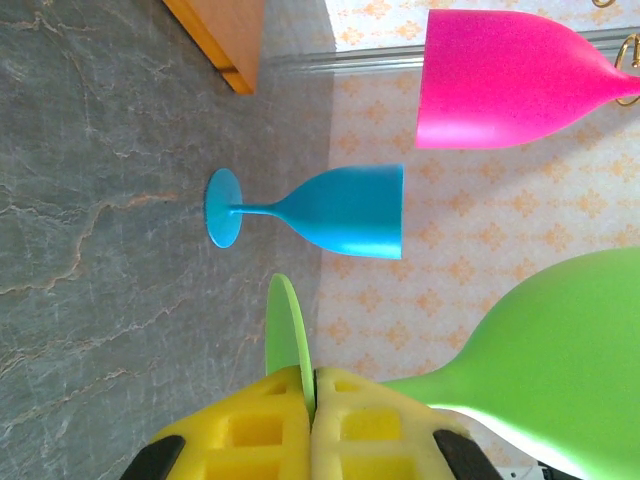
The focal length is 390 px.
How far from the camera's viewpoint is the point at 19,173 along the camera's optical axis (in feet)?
0.58

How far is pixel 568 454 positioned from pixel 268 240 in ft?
1.37

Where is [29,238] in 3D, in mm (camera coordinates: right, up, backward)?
(-134, 1, -182)

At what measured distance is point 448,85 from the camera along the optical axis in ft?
0.70

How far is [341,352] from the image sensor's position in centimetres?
83.0

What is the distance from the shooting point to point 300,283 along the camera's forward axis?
0.65m

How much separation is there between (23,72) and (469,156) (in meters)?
0.82

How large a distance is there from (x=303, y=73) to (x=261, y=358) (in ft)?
1.46

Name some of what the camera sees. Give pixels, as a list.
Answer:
- blue wine glass [345, 210]
- green wine glass [565, 350]

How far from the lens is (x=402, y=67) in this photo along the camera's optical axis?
0.91 m

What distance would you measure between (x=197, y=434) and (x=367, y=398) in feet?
0.10

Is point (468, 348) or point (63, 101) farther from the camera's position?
point (63, 101)

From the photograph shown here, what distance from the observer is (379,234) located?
1.005 feet

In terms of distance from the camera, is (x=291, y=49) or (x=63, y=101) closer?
(x=63, y=101)

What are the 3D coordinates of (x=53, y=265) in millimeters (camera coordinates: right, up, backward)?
(-131, -12, -196)

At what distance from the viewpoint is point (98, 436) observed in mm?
229

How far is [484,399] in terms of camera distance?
112mm

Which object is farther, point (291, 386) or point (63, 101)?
point (63, 101)
